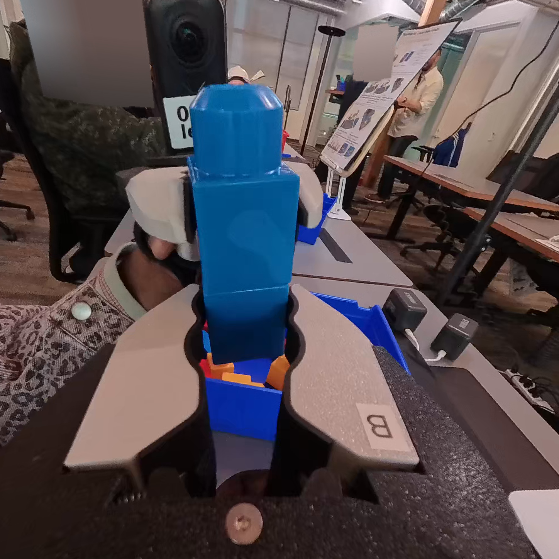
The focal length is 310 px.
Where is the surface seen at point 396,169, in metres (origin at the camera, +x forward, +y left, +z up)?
(3.066, -1.023, 0.971)

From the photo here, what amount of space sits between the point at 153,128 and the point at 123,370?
0.87 metres

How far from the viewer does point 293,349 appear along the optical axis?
0.333 feet

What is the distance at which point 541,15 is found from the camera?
472.1 centimetres

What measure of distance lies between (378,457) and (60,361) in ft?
0.88

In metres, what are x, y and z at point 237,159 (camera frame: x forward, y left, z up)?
(0.091, 0.013, 0.033)

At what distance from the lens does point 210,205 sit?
93 mm

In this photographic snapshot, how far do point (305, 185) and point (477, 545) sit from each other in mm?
103

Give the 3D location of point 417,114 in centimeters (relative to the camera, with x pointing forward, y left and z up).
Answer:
(409.2, -158.1, 191.2)

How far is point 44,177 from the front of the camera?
0.88 meters

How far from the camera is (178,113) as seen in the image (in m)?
0.20

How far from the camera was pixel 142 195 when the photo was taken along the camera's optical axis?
4.35 inches

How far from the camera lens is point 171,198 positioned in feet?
0.33

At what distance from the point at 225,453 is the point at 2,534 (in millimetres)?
331

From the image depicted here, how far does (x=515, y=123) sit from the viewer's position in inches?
209.35

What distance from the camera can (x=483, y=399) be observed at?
525 mm
